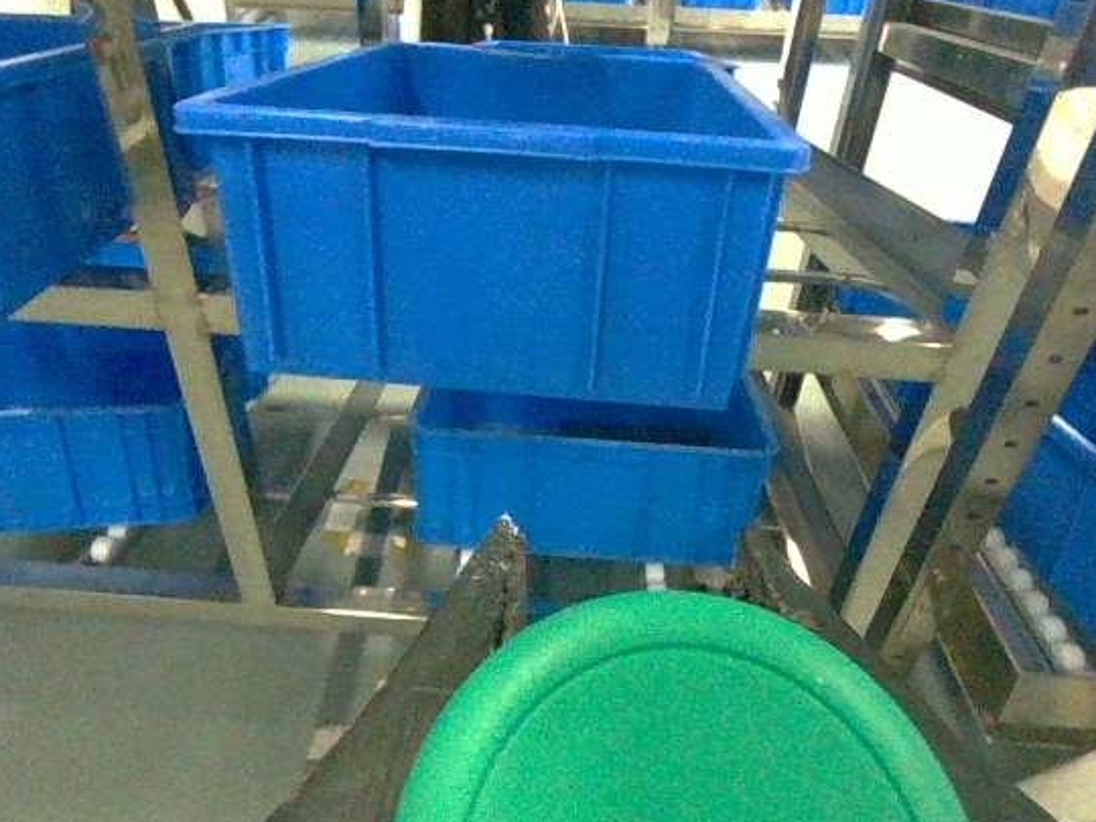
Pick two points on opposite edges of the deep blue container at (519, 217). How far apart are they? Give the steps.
Physical size ≈ 32.1 cm
Endpoints: (221, 195), (772, 236)
Size in the image = √((772 − 221)² + (236 − 195)²) = 553 px
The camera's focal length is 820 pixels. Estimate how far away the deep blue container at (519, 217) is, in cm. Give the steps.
Distance from the camera = focal length × physical size ÷ size in the image = 820 × 32.1 ÷ 553 = 47.6 cm
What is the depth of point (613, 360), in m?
0.51
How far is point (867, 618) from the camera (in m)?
0.86
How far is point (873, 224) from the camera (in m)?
0.94
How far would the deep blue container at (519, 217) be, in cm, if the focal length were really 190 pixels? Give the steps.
Distance from the camera = focal length × physical size ÷ size in the image = 190 × 32.1 ÷ 553 = 11.0 cm
